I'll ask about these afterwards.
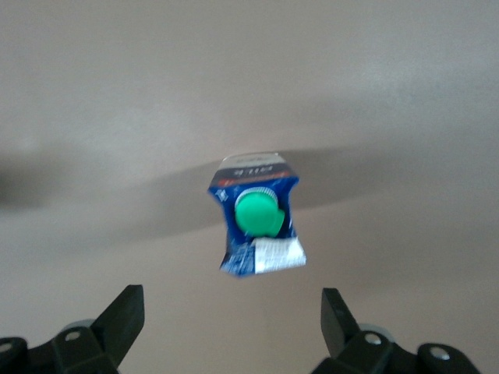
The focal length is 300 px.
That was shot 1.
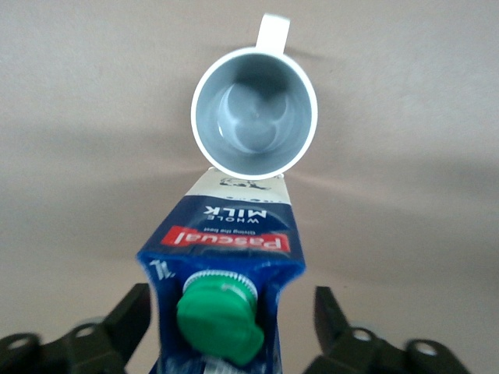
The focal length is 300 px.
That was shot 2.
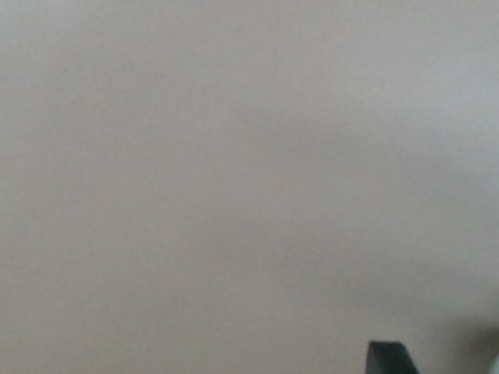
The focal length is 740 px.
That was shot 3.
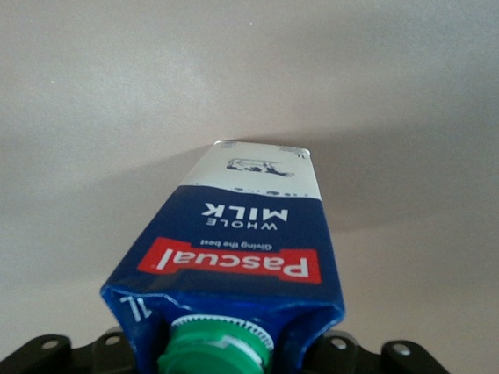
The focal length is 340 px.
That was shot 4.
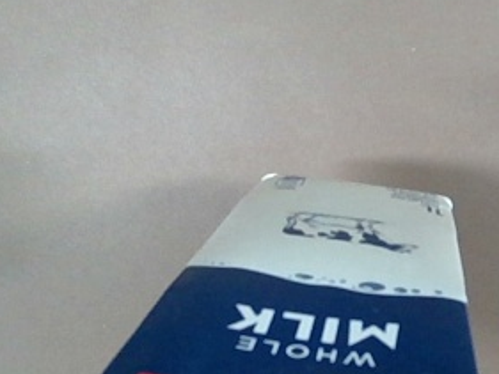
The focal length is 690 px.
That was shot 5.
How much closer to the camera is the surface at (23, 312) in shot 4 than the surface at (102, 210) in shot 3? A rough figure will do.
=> 8in
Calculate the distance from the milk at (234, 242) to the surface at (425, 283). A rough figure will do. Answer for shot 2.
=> 11in
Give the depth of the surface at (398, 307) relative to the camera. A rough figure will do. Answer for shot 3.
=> 23in
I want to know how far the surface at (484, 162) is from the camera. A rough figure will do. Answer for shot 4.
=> 10in
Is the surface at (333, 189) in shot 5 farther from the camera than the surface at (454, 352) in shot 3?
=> No
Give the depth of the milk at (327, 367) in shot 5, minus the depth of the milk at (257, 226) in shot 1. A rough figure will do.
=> -4in
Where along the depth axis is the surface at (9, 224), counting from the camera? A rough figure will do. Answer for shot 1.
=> 16in
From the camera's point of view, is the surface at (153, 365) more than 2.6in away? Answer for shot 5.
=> Yes
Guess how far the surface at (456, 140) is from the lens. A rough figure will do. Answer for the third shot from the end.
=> 22in
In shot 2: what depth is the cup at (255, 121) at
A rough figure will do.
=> 11in
